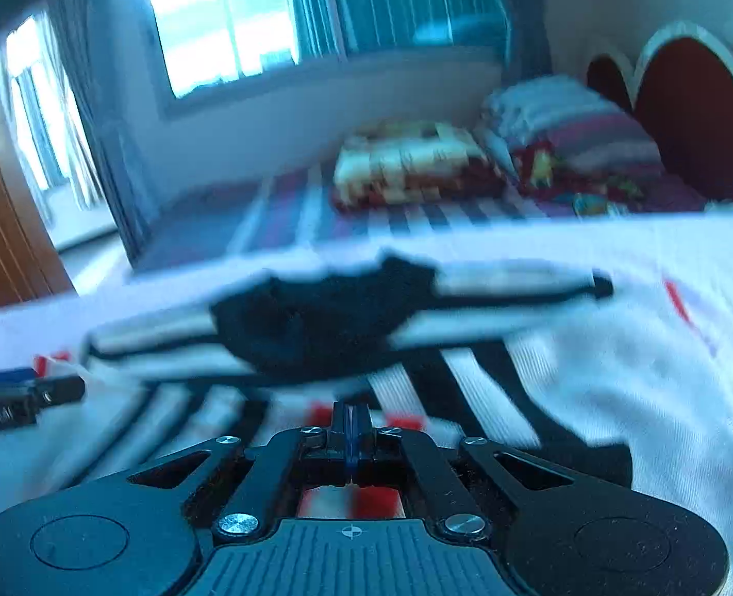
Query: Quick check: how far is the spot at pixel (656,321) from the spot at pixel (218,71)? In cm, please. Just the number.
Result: 186.0
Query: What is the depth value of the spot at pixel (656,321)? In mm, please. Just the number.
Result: 199
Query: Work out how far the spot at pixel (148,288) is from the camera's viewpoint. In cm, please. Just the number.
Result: 34.7
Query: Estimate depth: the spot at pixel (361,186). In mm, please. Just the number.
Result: 1044
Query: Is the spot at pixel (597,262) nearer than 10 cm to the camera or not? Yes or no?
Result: No.
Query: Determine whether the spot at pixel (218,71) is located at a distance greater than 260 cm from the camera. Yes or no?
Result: No.
